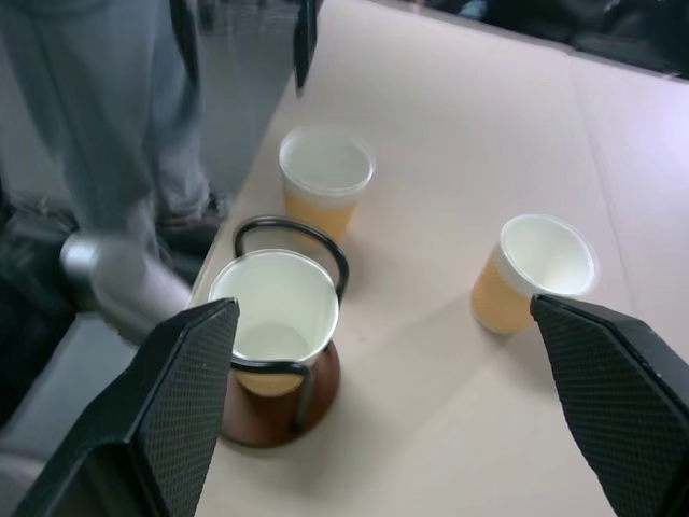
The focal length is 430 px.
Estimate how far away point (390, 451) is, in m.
0.294
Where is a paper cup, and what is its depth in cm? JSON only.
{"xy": [542, 255], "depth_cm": 33.4}
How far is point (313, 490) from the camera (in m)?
0.272
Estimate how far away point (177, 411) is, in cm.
6.7
